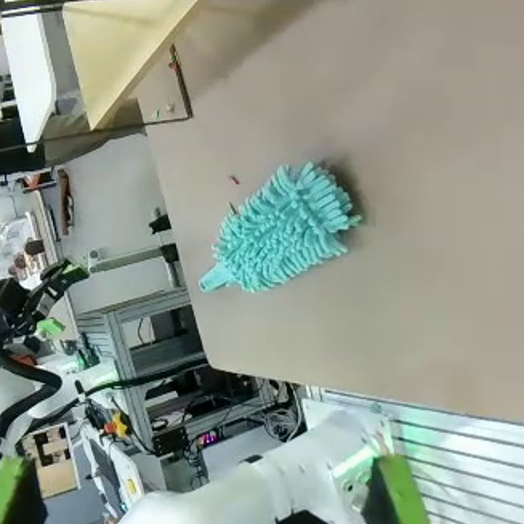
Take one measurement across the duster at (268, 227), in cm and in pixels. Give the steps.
Physical span ≈ 10.9 cm
Edge pixels: (253, 196), (294, 278)
Apparent span = √((294 - 253)² + (278 - 196)²) = 92 px
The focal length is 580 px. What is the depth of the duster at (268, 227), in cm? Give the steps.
Depth = focal length · physical span / apparent span = 580 · 10.9 / 92 = 68.7 cm
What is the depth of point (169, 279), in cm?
368.9
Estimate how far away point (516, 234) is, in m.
0.410
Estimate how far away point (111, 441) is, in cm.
204.5
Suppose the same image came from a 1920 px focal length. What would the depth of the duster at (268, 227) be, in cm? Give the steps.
Depth = focal length · physical span / apparent span = 1920 · 10.9 / 92 = 227.5 cm
